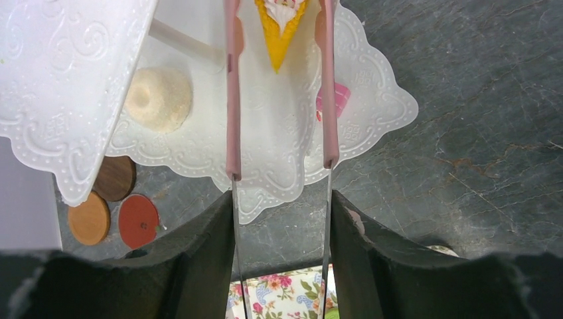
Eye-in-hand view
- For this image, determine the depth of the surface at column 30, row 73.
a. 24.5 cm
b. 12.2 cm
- b.
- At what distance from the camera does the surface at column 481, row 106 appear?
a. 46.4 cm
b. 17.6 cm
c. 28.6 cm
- c.
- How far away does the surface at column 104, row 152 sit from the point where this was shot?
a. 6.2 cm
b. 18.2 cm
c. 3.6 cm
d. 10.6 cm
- d.
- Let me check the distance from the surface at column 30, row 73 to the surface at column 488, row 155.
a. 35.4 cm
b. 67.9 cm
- a.
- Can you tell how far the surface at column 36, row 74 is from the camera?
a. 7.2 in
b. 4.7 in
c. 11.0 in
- b.
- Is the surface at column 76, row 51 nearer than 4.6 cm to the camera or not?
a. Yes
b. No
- b.
